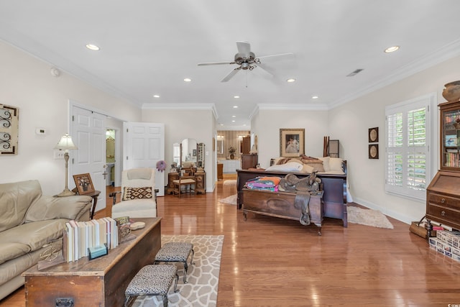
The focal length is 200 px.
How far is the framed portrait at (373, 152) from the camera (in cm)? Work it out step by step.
Endpoints: (373, 143), (373, 159)
True span ≈ 34.7 cm
Span in pixels = 159 - 143 = 16 px
Distance from the camera = focal length * true span / span in pixels = 200 * 34.7 / 16 = 433.8 cm
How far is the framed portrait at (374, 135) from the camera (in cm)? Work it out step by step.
Endpoints: (373, 127), (373, 142)
True span ≈ 34.4 cm
Span in pixels = 142 - 127 = 15 px
Distance from the camera = focal length * true span / span in pixels = 200 * 34.4 / 15 = 458.7 cm
